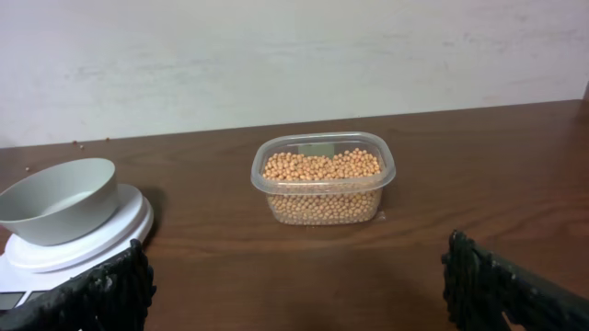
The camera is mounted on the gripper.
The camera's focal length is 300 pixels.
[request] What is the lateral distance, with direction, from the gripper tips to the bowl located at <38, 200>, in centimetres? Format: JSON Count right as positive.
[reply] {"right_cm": -30.5}
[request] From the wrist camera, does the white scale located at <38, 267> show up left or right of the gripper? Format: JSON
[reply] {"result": "left"}
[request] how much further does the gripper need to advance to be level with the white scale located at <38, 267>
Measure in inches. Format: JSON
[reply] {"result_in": 5.9}
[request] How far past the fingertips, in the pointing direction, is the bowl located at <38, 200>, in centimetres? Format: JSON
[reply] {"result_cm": 22.9}
